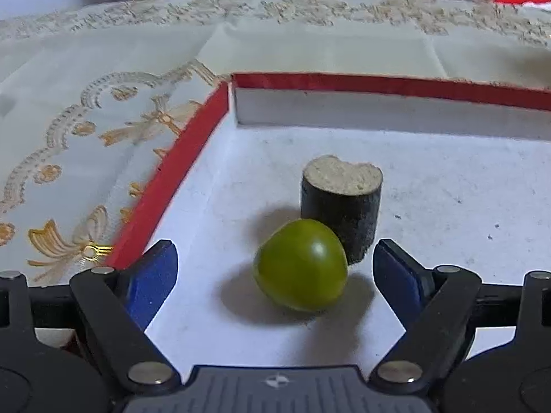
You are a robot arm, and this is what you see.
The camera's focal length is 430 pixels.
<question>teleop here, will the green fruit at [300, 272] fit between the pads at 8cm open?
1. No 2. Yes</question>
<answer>2</answer>
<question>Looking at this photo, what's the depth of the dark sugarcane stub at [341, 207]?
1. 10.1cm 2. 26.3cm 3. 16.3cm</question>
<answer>3</answer>
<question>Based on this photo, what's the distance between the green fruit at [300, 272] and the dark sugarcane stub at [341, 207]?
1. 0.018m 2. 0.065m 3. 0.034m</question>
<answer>3</answer>
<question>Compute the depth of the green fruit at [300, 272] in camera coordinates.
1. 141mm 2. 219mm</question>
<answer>1</answer>
